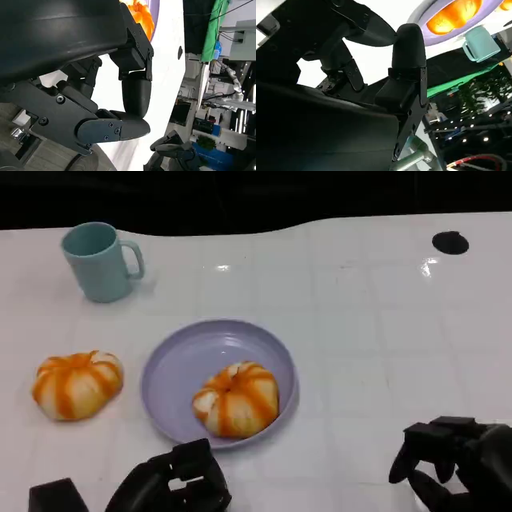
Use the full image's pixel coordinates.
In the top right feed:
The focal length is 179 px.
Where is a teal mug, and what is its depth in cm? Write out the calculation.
Pixel: (479, 42)
Opposite edges: (465, 53), (491, 36)
Size in pixels = √((491 − 465)² + (53 − 36)²) = 31 px
True size ≈ 9.4 cm
Depth = focal length × true size / size in pixels = 179 × 9.4 / 31 = 54.3 cm
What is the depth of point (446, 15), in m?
0.273
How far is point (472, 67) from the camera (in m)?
1.024
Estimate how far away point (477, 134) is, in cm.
469.7
